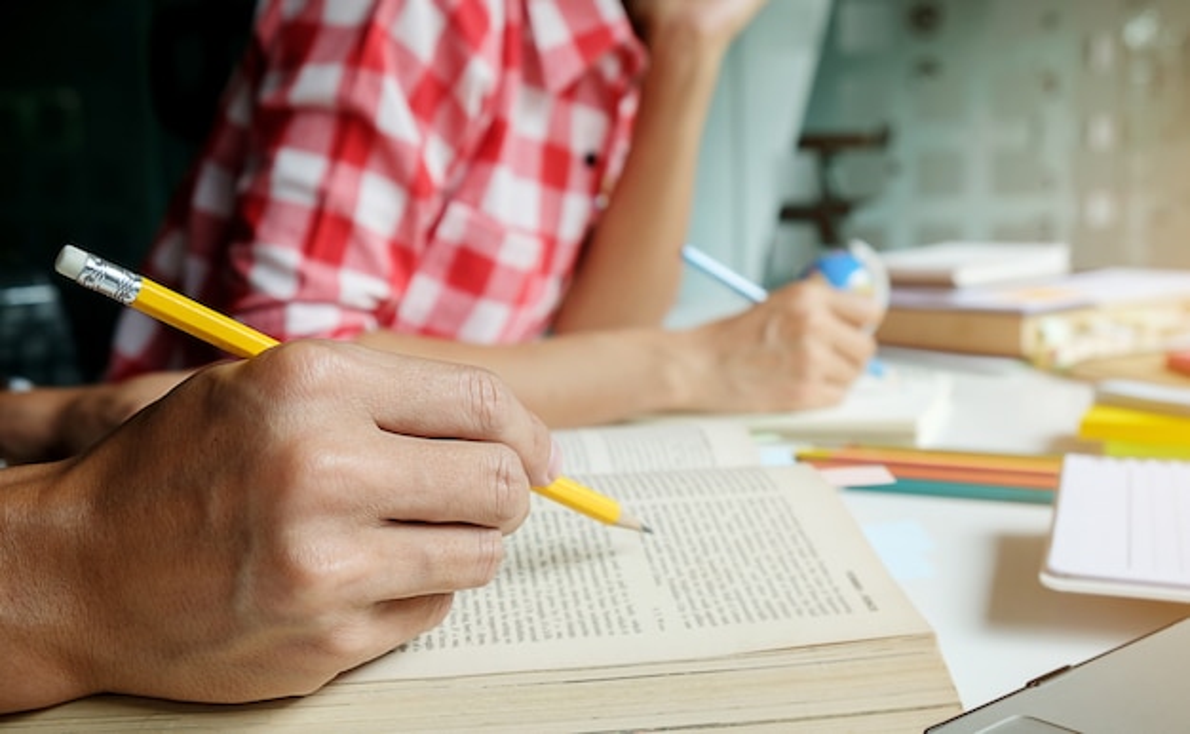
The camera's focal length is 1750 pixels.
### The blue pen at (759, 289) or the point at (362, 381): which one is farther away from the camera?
The more distant is the blue pen at (759, 289).

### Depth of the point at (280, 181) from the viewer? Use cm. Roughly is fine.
Around 84 cm.

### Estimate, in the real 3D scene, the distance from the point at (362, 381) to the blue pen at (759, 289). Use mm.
~462 mm

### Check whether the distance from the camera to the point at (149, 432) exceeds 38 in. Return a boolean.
false

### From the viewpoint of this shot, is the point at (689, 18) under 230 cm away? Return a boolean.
true

